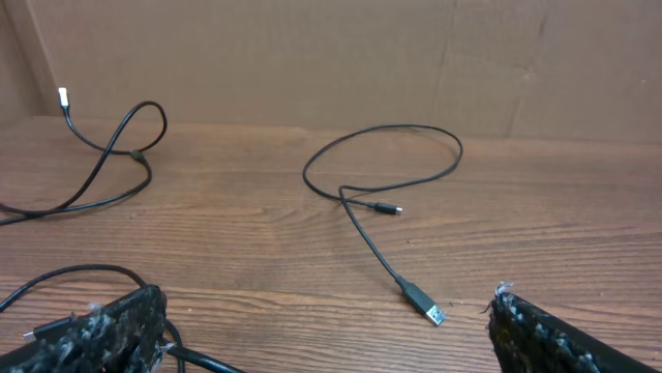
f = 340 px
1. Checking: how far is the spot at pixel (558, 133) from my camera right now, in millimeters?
Its depth is about 609 millimeters.
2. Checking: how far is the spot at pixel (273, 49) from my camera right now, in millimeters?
Its depth is about 549 millimeters.
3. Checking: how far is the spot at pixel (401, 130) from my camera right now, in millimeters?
Its depth is about 614 millimeters.
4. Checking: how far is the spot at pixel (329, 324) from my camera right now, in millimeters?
Its depth is about 272 millimeters.
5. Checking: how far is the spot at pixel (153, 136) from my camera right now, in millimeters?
Its depth is about 559 millimeters.
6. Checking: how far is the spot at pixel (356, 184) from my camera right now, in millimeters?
Its depth is about 451 millimeters.
